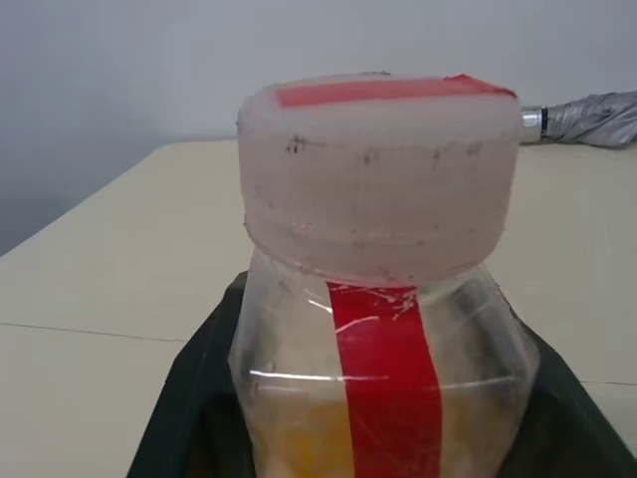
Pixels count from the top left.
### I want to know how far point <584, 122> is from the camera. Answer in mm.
Roughly 382 millimeters.

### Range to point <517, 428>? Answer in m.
The depth is 0.063 meters.

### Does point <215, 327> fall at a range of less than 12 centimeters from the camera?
yes

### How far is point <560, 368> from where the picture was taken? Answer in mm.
Close to 66 millimeters.

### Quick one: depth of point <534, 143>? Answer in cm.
Approximately 40.8 centimeters.

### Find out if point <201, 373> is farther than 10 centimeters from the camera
no

